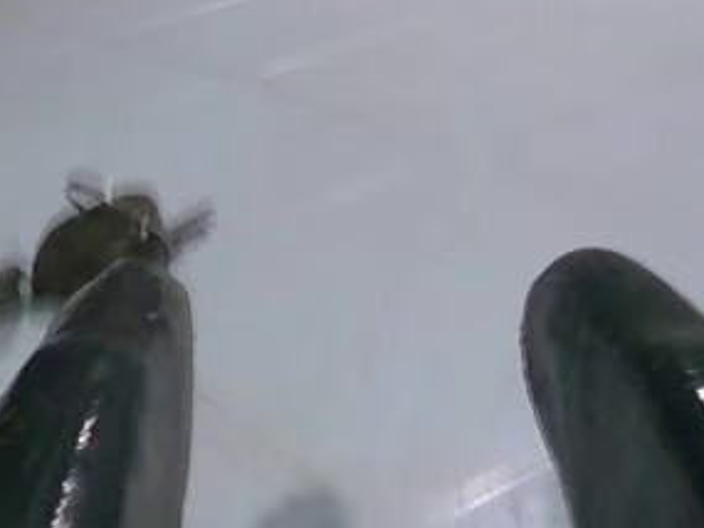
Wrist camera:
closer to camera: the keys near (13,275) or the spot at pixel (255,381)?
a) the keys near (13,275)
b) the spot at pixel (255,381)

b)

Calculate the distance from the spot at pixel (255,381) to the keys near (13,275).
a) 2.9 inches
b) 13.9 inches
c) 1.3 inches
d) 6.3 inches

a)

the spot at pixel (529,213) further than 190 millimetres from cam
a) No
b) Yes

b)

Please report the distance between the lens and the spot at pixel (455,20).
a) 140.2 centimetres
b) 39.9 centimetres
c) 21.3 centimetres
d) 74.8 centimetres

b)

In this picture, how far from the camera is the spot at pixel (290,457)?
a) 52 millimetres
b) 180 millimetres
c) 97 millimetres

b)

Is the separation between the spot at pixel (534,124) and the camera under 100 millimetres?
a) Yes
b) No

b)

